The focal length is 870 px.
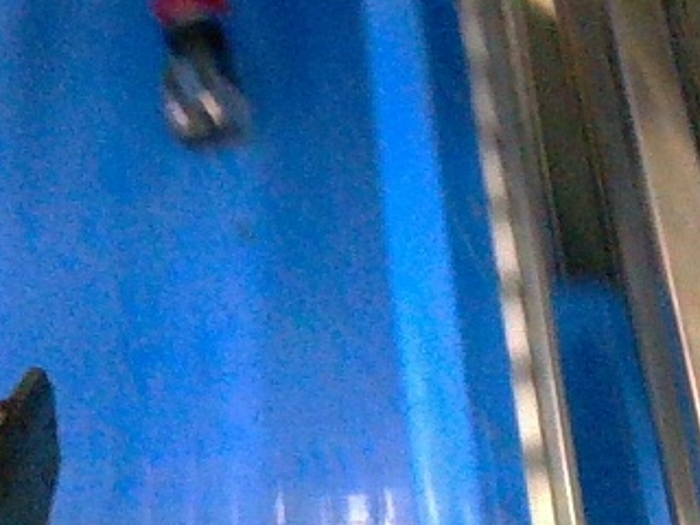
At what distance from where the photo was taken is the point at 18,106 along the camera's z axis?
47.8 cm

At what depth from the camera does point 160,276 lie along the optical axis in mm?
424

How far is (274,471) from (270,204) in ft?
0.411

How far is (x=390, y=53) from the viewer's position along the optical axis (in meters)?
0.254

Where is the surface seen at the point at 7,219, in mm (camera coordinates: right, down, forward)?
(-182, -23, 456)

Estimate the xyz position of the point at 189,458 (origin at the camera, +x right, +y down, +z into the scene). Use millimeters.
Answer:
(-72, 88, 392)

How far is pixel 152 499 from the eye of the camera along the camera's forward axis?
0.389m

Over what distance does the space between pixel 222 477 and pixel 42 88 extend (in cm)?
24.2

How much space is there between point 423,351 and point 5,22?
38.8 cm

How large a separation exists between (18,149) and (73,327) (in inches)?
4.39

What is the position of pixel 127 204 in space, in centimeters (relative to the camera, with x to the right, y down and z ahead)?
(-11.4, -3.0, 44.1)

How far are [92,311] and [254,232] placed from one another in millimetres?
91

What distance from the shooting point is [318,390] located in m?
0.387

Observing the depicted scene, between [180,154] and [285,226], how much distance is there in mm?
72

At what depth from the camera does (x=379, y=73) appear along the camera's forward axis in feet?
0.836

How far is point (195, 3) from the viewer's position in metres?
0.430

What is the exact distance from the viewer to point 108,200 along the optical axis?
0.445m

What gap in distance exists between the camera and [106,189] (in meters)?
0.447
